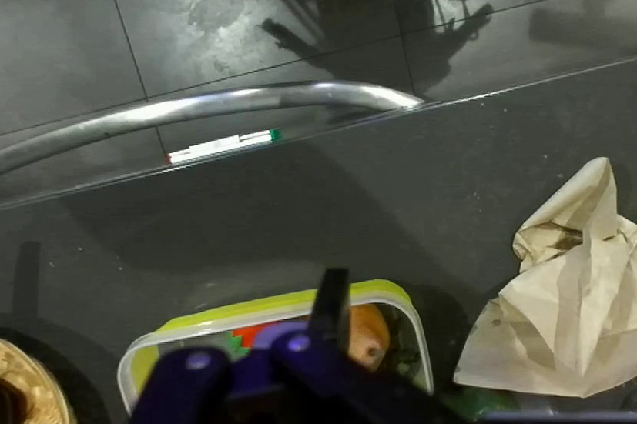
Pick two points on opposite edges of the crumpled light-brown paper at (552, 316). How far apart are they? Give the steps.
Physical size ≈ 14.8 cm
Opposite edges: (543, 203), (559, 395)
Size in the image = √((559 − 543)² + (395 − 203)²) = 193 px
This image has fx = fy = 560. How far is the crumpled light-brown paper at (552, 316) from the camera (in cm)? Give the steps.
Depth = focal length × physical size / size in the image = 560 × 14.8 / 193 = 42.9 cm
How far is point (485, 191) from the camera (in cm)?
46.3
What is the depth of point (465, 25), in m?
1.27
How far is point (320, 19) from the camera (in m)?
1.28
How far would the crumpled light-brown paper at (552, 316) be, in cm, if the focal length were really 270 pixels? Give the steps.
Depth = focal length × physical size / size in the image = 270 × 14.8 / 193 = 20.7 cm
